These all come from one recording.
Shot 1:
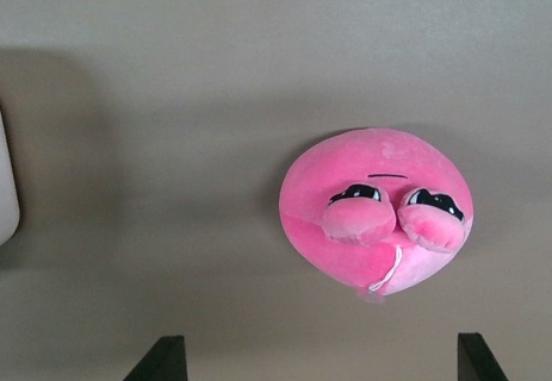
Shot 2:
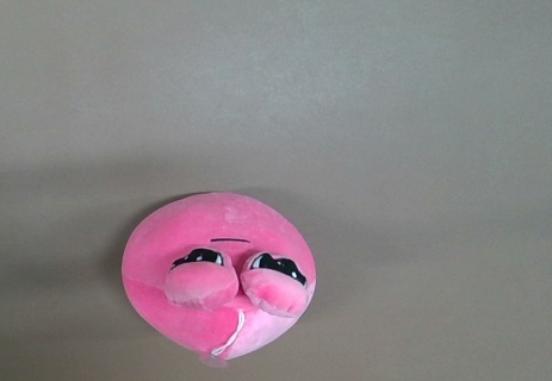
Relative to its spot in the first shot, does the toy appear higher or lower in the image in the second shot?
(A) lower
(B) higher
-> (A) lower
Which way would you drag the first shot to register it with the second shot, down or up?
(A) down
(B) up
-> (A) down
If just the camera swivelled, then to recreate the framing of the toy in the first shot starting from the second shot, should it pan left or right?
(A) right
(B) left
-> (B) left
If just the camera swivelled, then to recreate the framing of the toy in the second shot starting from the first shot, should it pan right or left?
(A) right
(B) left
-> (A) right
